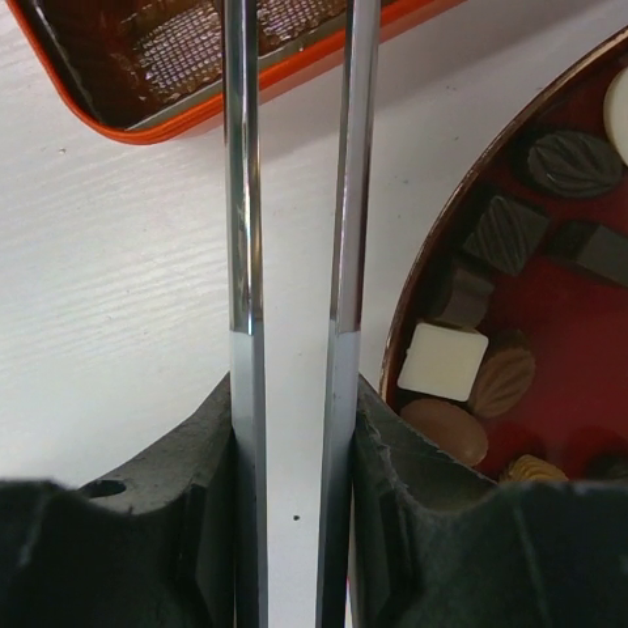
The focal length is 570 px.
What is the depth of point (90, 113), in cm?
15.0
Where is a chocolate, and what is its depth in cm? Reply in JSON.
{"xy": [590, 247], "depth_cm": 18.4}
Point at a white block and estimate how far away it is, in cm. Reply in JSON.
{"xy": [448, 349], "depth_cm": 20.6}
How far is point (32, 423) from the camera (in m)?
0.249
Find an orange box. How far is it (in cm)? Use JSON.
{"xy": [128, 51], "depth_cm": 19.0}
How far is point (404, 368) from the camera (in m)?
0.211
